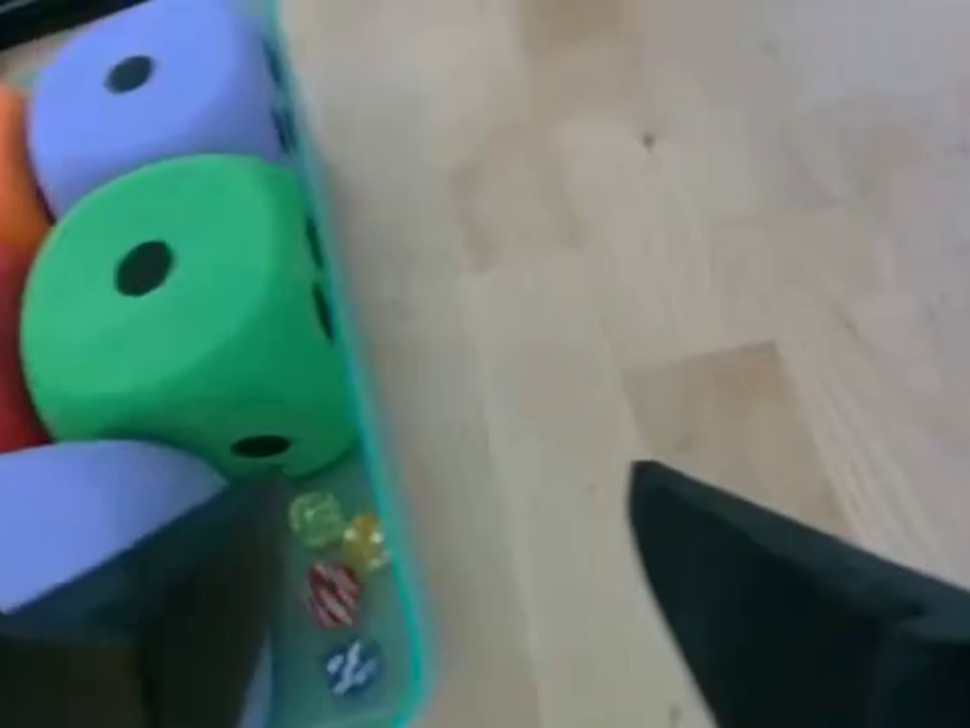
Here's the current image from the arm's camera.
To drag a selection box from the center of the green die near [178, 346] to the center of the purple die near [156, 87] in top-origin pixel coordinates, would the y displacement be positive or negative?
Answer:
Negative
To hold on to the green die near [178, 346] with a single half-width crop, which side should I cut away, left or right?
Answer:
Right
